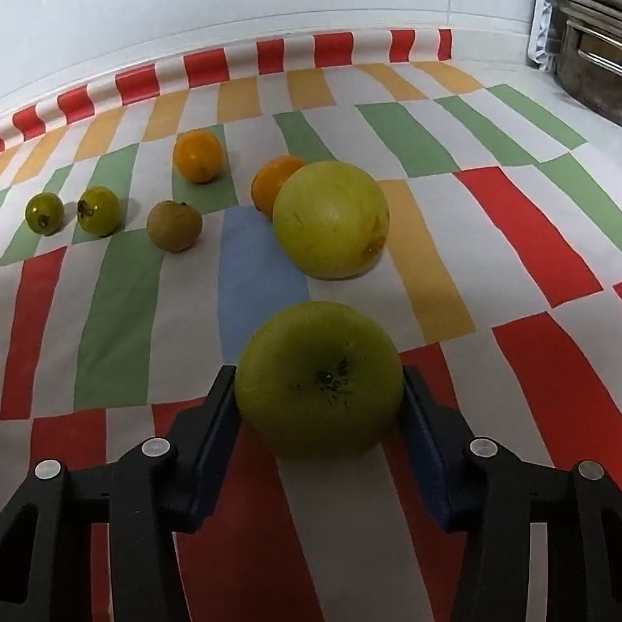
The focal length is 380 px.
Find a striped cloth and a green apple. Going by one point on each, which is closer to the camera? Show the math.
Striped cloth: pixel (546, 299), depth ≈ 15.8 cm
Green apple: pixel (318, 383), depth ≈ 9.1 cm
Depths: 9.1 < 15.8
Closer: green apple
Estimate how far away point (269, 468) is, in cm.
11.6
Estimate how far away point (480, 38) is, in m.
0.381
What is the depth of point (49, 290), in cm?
17.3
